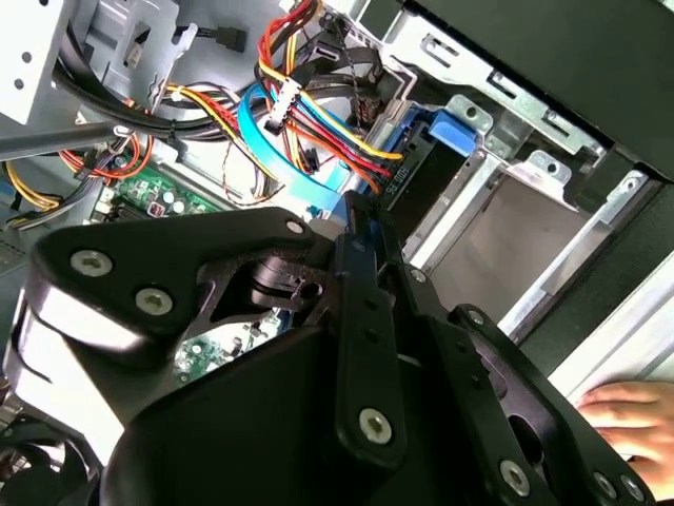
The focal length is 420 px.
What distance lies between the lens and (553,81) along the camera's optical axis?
0.417ft

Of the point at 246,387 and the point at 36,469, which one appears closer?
the point at 246,387

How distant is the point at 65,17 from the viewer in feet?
0.47

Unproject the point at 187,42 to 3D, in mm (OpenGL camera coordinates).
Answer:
(-84, 118, -234)

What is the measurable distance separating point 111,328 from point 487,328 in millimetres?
96

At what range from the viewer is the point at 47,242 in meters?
0.07

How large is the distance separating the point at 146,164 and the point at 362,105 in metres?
0.17

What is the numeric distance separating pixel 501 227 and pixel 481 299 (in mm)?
50

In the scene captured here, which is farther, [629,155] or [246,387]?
[629,155]

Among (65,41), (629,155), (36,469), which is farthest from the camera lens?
(36,469)

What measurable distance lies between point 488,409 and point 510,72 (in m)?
0.10

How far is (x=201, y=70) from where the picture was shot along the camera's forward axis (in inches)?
11.47

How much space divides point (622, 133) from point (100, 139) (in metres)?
0.28

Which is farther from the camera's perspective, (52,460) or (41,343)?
(52,460)

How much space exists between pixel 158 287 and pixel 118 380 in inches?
0.65

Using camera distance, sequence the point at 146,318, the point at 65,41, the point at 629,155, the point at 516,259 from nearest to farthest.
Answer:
the point at 146,318, the point at 629,155, the point at 65,41, the point at 516,259

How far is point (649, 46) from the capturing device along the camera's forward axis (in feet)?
0.40

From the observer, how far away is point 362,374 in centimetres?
7.4

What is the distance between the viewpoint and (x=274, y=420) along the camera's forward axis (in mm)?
67

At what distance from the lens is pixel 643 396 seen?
34.3cm

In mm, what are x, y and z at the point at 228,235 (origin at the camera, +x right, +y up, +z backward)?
(-25, 4, -96)

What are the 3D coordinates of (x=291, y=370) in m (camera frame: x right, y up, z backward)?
(-0.008, -0.022, -0.078)

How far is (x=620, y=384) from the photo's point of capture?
1.164 ft
